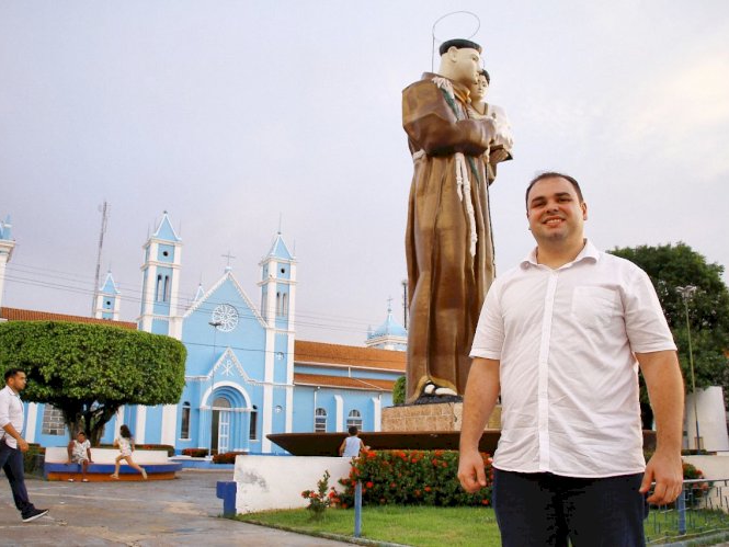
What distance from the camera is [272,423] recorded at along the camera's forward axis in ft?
121

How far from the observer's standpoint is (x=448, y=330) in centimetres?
969

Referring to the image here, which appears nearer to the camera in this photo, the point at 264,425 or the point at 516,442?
the point at 516,442

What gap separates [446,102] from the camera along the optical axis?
32.0 ft

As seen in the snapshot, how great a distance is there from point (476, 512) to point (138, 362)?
15.7 metres

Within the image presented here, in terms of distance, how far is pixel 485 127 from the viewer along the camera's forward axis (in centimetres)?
995

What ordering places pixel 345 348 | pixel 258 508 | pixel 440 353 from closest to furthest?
1. pixel 258 508
2. pixel 440 353
3. pixel 345 348

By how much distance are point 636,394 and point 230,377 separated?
3485 centimetres

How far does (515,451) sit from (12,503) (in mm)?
8361

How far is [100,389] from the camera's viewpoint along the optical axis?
19846mm

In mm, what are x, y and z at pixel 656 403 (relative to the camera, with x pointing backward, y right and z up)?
(-2254, 957, -428)

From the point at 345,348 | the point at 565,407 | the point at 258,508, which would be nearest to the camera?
the point at 565,407

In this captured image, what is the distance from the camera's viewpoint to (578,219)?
8.30ft

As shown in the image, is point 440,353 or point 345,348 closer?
point 440,353

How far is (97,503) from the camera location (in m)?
9.13

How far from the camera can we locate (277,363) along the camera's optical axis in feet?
127

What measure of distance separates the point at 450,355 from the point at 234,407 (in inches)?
1112

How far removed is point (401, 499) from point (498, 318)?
6.31 m

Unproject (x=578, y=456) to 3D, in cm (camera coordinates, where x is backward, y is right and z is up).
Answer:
(-216, 67, -58)

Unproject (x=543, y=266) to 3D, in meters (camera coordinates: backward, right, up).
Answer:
(-2.52, 0.66, 0.02)

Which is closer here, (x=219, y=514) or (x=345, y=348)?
(x=219, y=514)

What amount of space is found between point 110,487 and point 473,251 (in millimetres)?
8467

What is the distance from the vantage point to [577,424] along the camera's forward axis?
2192 millimetres
